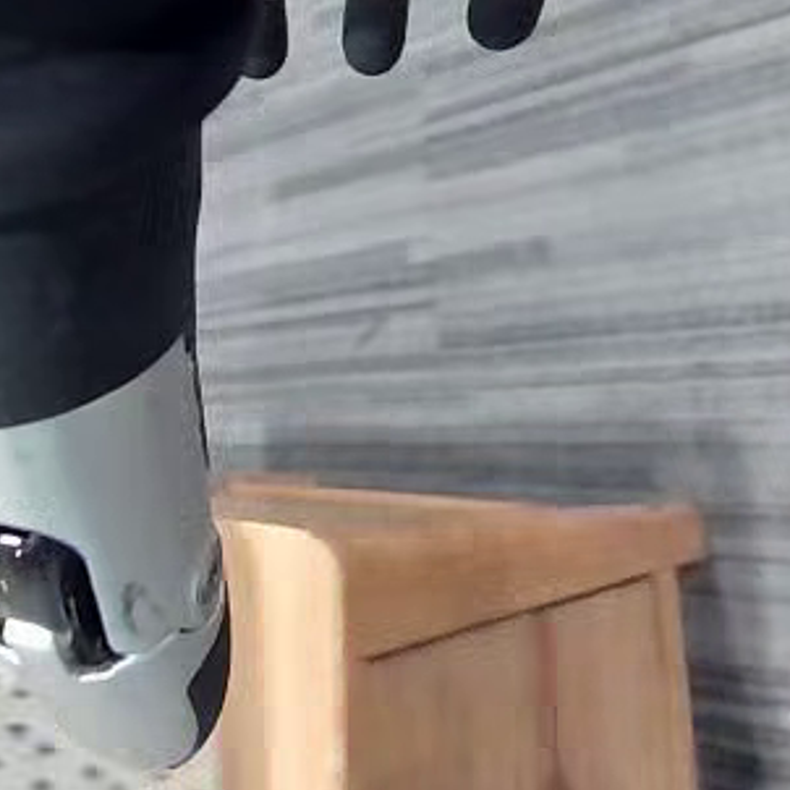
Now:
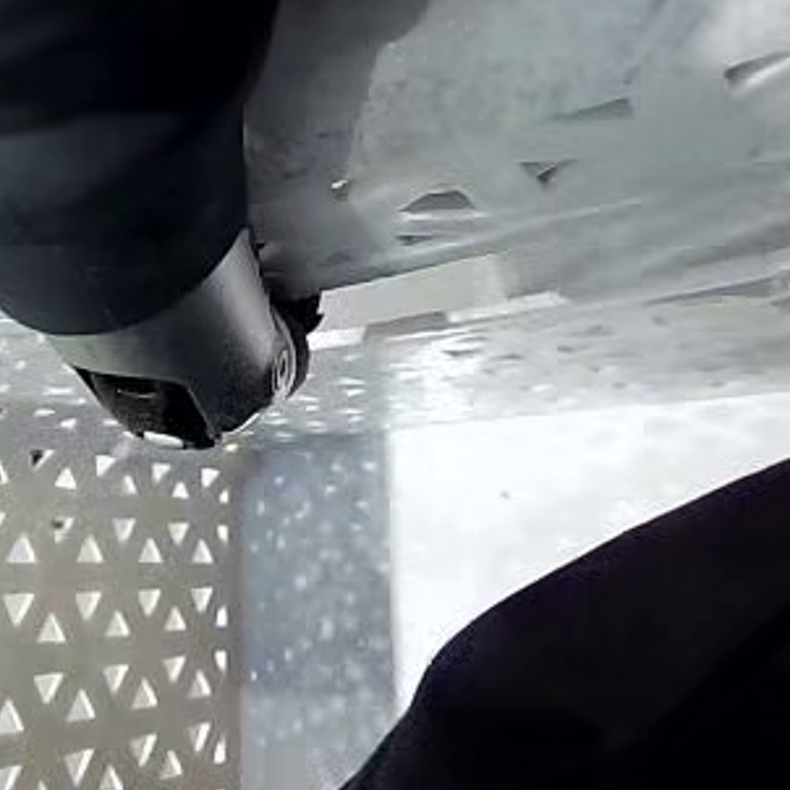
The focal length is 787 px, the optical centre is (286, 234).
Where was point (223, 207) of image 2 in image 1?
on the gripper
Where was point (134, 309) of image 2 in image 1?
on the gripper
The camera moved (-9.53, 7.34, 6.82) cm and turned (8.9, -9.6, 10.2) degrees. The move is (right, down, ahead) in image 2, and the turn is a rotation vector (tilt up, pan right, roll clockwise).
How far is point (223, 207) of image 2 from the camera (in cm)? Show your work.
Same point in image 1: it moves with the camera, so can't triangulate
Estimated depth ≈ 6.7 cm
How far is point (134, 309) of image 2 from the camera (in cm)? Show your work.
Same point in image 1: it moves with the camera, so can't triangulate
Estimated depth ≈ 7.0 cm
